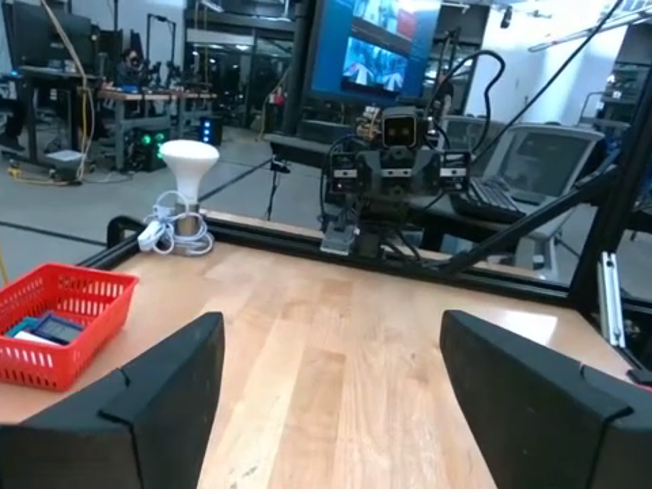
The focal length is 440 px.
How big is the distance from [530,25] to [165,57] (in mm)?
4299

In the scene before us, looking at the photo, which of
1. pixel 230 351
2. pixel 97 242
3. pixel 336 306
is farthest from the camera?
pixel 97 242

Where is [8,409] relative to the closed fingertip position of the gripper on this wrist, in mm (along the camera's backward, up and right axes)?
(-231, -117, -265)

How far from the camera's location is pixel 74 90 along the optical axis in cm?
378.0

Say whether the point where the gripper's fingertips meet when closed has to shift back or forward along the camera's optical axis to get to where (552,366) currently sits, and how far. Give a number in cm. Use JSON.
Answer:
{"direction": "back", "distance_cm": 3.3}

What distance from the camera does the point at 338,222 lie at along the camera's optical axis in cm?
84.8

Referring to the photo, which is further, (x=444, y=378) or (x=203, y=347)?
(x=444, y=378)

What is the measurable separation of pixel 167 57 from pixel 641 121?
17.046ft

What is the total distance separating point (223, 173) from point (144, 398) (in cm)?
488.6

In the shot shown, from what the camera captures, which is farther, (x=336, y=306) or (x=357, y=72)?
(x=357, y=72)

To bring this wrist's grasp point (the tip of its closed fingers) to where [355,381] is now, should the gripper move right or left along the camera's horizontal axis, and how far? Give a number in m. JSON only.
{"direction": "right", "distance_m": 0.029}

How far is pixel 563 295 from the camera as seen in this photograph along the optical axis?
0.769 meters

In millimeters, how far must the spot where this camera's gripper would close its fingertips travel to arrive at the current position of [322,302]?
524

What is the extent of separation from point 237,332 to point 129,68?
4897 mm

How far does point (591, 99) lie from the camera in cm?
533.7

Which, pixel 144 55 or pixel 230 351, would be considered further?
pixel 144 55

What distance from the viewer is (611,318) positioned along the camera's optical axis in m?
0.680

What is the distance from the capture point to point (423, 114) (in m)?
0.606

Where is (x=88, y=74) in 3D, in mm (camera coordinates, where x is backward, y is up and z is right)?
(-3767, 1527, -2122)

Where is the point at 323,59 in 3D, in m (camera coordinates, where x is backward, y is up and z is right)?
(-1.121, 0.470, -0.007)

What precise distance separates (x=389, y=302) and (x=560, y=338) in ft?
0.797

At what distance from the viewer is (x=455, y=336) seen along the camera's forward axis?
0.100m

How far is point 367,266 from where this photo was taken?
776 mm

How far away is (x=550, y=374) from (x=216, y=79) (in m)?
5.640

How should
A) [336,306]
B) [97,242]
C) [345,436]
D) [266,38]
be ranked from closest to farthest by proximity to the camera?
[345,436], [336,306], [97,242], [266,38]

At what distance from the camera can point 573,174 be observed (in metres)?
1.759

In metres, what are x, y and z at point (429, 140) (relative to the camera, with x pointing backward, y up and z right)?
(-0.635, 0.146, 0.145)
